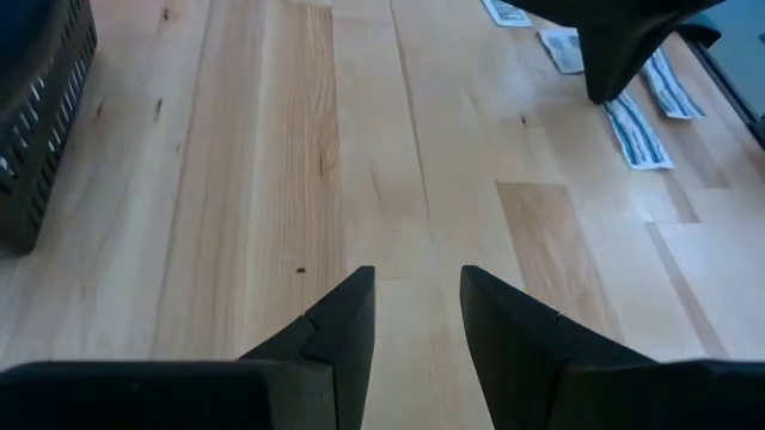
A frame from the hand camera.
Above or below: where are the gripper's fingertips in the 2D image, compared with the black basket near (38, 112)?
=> below
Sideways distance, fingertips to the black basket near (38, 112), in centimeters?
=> left by 14.3 cm
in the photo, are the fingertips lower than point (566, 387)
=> no
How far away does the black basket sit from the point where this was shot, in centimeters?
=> 14.7 cm
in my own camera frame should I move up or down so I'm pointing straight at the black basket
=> up
